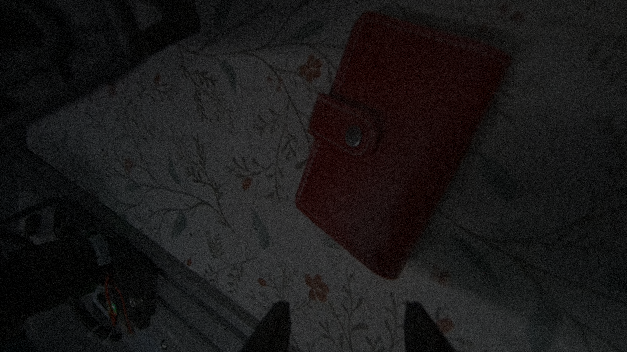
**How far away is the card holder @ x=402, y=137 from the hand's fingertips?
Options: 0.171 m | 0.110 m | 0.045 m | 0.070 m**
0.070 m

